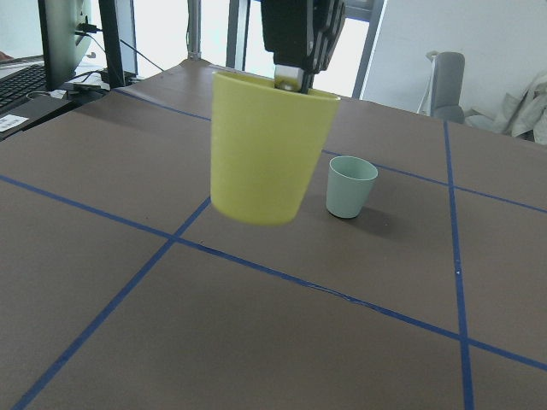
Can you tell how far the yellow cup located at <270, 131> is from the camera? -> Depth: 0.255 metres.
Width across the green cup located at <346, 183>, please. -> About 0.066 metres.
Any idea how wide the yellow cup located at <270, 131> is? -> I'd put it at 0.075 metres.
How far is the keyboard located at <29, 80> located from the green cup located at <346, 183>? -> Roughly 1.013 metres.
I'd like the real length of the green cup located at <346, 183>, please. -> Estimated 0.103 metres.
